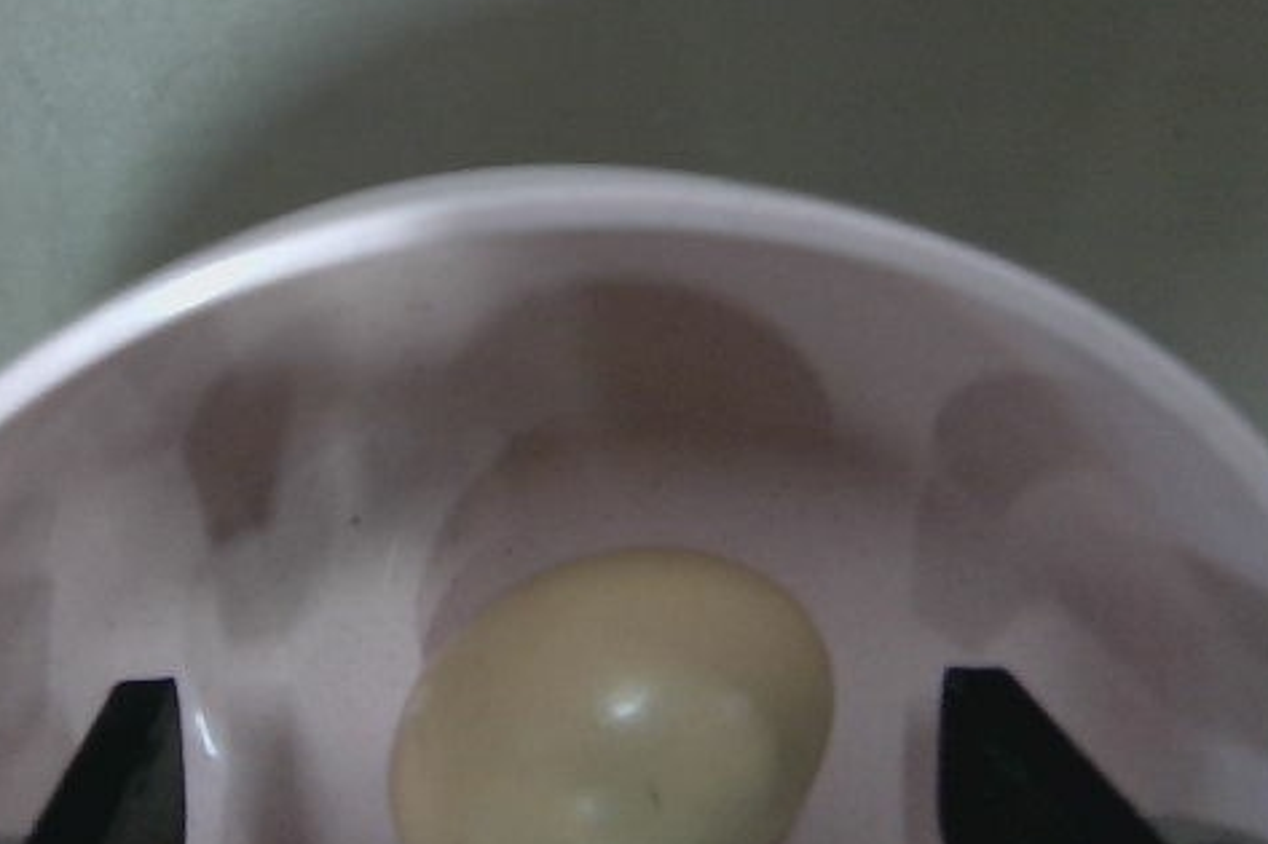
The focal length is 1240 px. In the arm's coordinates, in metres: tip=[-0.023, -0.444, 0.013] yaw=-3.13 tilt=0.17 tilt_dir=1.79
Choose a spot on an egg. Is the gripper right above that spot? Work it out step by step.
Egg: at (612, 730)
Spot straight below the gripper: (551, 707)
Gap right in the image ≈ 0.006 m
Gap up in the image ≈ 0.006 m
Image right, in the arm's axes = (cos(yaw), sin(yaw)) = (cos(-3.13), sin(-3.13)) = (-1.000, -0.012)
Image up, in the arm's axes = (-sin(yaw), cos(yaw)) = (0.012, -1.000)
Move = gap right × image right + gap up × image up = 0.006 × (-1.000, -0.012) + 0.006 × (0.012, -1.000) = (-0.006, -0.006) m
New position = tip + move = (-0.023, -0.444) + (-0.006, -0.006) = (-0.029, -0.450) m
Length of the move = √((-0.006)² + (-0.006)²) = 0.008 m
Lined up (within 0.02 m)? 0.008 < 0.02, so yes
